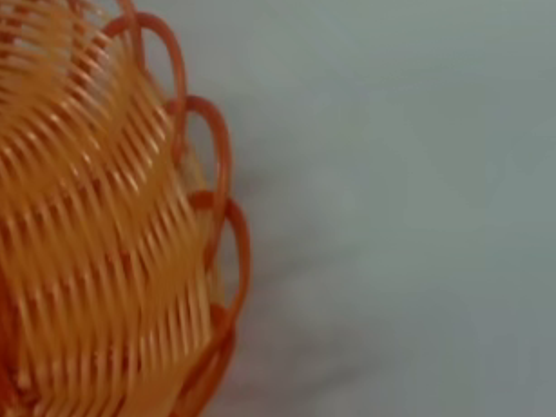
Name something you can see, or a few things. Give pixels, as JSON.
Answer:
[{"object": "basket", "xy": [227, 283]}]

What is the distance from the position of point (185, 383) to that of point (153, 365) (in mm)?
21

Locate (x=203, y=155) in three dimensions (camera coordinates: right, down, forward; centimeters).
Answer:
(-2.0, -1.5, 30.1)

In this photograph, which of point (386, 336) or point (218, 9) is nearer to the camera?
point (386, 336)

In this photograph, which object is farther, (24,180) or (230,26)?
(230,26)

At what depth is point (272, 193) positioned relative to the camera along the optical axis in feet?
0.966

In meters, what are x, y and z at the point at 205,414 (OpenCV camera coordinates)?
(-0.016, 0.047, 0.255)

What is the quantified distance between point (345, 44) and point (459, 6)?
4.1 centimetres

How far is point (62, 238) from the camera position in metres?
0.274

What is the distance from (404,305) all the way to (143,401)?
0.071m

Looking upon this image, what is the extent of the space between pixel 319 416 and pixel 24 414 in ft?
0.213

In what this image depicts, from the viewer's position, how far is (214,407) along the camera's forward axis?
0.839 ft

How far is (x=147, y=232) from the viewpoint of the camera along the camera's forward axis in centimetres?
26.1

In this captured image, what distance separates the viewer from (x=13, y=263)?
0.890 ft

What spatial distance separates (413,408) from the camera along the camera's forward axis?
25.4cm

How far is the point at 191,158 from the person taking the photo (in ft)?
0.860

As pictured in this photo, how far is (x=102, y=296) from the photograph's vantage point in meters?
0.263
